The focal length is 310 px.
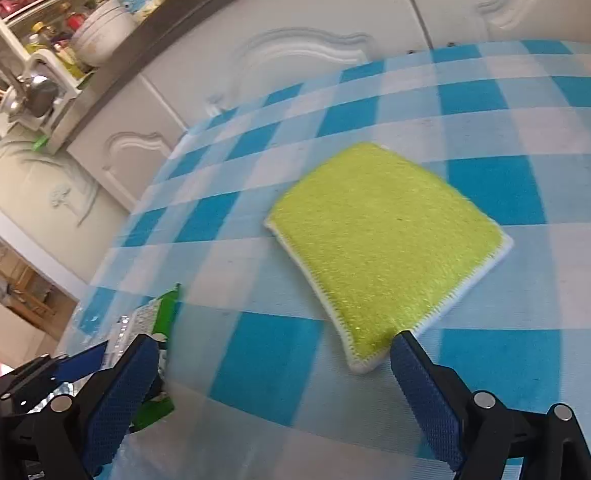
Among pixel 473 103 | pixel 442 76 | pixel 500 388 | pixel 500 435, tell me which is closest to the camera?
pixel 500 435

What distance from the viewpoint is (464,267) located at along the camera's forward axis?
12.8 centimetres

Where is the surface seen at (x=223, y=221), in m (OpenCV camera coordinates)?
(-0.059, -0.016, 0.254)

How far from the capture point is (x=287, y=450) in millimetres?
116

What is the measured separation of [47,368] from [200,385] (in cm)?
12.4

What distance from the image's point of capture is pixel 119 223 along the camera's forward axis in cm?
85.4

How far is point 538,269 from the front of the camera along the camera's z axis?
11.2cm

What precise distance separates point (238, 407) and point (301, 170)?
17.9cm

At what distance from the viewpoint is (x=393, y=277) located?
142 millimetres

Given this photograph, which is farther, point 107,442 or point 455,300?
point 455,300

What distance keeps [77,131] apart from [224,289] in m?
0.643

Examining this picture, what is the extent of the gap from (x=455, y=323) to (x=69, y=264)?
0.909 metres

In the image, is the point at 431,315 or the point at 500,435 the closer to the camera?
the point at 500,435

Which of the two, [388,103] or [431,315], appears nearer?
[431,315]

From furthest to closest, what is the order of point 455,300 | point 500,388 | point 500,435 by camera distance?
point 455,300
point 500,388
point 500,435

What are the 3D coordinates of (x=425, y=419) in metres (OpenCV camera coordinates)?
(0.040, 0.053, 0.077)

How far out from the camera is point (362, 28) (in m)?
0.307

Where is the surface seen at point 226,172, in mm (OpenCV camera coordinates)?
(-70, -70, 312)

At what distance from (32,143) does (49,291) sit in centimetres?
235.6

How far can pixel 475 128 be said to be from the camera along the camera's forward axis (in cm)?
18.4

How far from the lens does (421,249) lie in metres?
0.143

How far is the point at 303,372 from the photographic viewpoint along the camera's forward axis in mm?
139

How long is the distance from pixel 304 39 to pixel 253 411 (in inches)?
15.55
